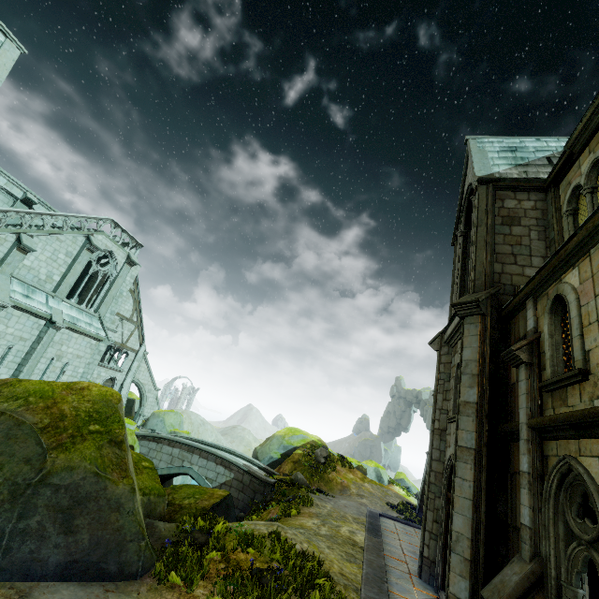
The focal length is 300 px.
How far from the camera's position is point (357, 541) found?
12570mm

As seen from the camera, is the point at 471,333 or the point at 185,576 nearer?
the point at 185,576

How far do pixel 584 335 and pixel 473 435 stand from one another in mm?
3886

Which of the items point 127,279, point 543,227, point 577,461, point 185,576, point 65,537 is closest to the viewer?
point 577,461

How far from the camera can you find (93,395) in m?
9.26

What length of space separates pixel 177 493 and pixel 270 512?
6.39 meters

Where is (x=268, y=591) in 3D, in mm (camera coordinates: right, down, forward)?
(-671, 6264, 6414)

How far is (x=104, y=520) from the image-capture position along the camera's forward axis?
6676 mm

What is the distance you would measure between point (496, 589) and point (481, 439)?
306 cm

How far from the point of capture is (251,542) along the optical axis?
8109 millimetres

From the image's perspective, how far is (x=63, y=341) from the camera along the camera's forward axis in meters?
18.9

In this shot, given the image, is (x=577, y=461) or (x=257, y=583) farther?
(x=257, y=583)

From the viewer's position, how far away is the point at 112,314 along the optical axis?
26047 mm

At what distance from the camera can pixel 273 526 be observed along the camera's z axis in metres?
9.84

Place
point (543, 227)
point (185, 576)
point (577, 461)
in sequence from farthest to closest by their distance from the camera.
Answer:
point (543, 227) > point (185, 576) > point (577, 461)

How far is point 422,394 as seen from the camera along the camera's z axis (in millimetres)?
71875

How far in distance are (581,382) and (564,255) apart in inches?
107

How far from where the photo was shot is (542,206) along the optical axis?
36.4ft

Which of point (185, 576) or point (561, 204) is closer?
point (185, 576)

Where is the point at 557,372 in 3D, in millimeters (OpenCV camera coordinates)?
(5599, 1575, 6504)

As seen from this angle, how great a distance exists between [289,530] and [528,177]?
15993 mm

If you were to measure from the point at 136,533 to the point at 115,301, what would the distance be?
23.3m

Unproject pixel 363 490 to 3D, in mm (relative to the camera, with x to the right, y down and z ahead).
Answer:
(4870, 14539, 22750)
